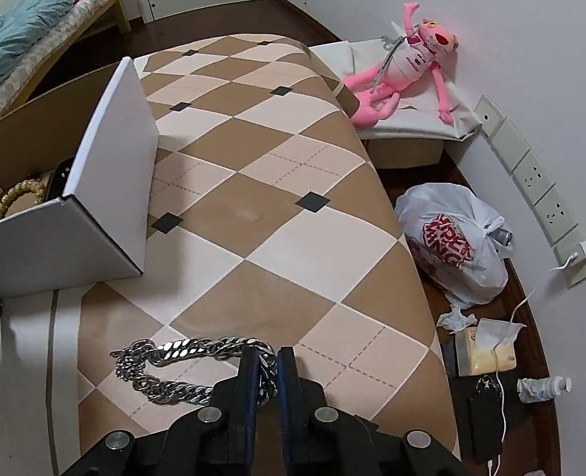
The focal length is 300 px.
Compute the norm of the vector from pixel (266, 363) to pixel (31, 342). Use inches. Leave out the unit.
5.7
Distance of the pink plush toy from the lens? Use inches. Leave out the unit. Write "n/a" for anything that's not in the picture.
25.0
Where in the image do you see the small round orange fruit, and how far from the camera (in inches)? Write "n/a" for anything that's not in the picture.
n/a
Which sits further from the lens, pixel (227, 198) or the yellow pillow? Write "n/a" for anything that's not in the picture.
n/a
